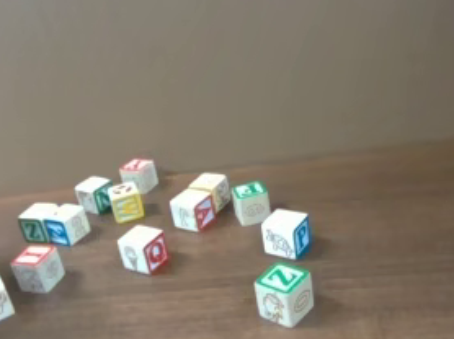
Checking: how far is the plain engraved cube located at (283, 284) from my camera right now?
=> 372 millimeters
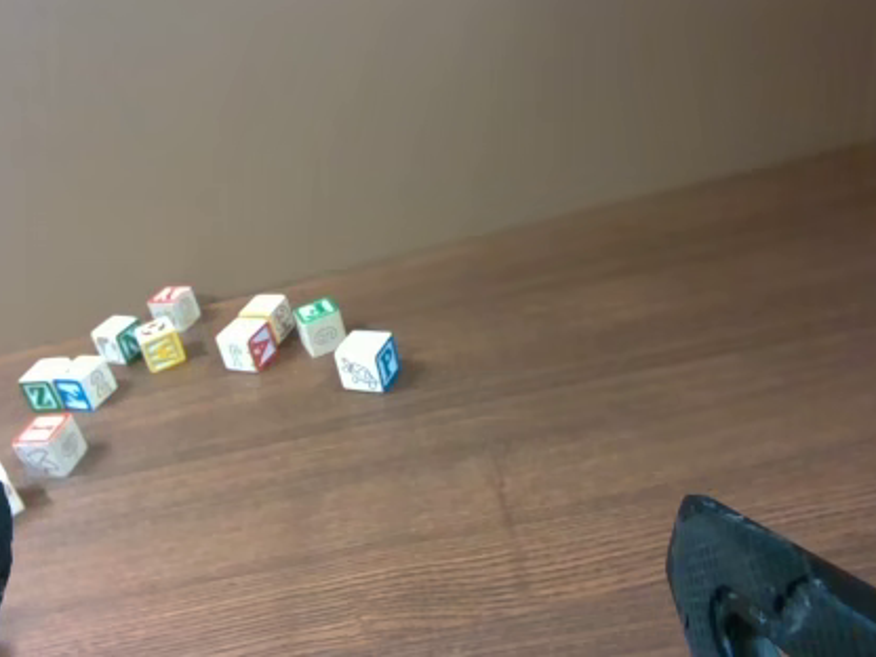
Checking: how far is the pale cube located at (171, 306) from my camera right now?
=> 598 millimeters
